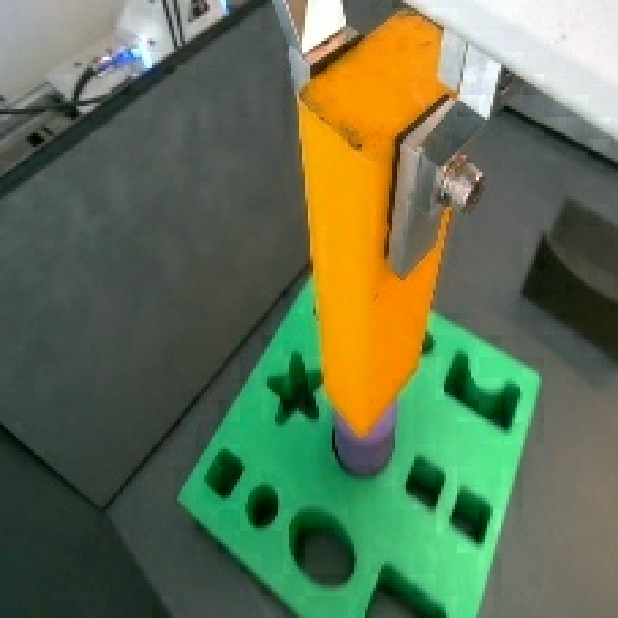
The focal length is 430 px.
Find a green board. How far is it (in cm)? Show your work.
Location: (423, 534)
Edge pixels: (217, 431), (504, 510)
Size in pixels = sqrt((504 - 217)^2 + (510 - 431)^2) = 298 px
Real size ≈ 24.0 cm
Depth = focal length * real size / size in pixels = 430 * 24.0 / 298 = 34.6 cm
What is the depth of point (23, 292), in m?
0.350
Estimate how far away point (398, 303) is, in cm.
18.7
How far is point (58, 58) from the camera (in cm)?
75.6
